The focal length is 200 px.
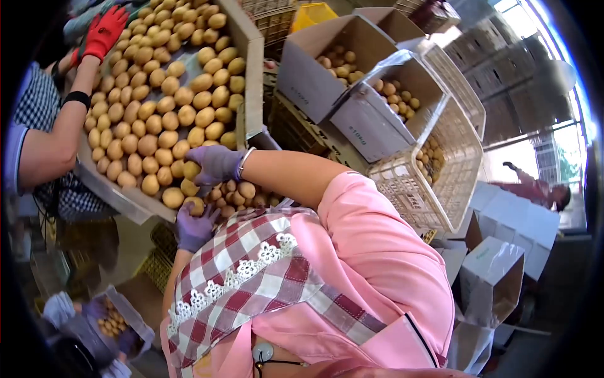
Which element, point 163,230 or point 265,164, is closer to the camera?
point 265,164

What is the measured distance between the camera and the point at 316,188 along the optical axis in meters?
0.296

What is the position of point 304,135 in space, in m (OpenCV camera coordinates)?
(0.009, -0.237, 0.832)

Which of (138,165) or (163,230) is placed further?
(163,230)

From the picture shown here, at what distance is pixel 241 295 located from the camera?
175mm

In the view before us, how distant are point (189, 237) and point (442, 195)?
0.978 metres

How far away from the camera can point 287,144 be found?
1095 mm

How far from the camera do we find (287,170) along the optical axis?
0.306 metres

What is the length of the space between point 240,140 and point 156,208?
250 mm

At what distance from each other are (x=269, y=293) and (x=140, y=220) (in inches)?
13.45

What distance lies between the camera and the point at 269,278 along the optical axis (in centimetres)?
18.6

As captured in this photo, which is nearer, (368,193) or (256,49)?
(368,193)

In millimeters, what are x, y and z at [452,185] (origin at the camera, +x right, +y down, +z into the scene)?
(717, -19, 734)

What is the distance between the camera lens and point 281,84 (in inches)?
26.62

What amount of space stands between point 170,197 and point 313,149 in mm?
647

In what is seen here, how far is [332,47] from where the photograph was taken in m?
0.715

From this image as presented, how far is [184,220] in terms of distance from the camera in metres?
0.360

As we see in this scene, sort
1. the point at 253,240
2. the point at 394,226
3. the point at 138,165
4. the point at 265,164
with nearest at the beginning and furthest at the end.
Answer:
the point at 394,226 < the point at 253,240 < the point at 265,164 < the point at 138,165

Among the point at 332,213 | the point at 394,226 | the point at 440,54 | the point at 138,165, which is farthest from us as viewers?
the point at 440,54

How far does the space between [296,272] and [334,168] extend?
0.165m

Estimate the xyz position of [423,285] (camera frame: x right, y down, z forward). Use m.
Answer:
(0.107, 0.085, 0.133)

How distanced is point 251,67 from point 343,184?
0.342 m

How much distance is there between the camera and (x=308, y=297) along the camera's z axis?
0.536ft
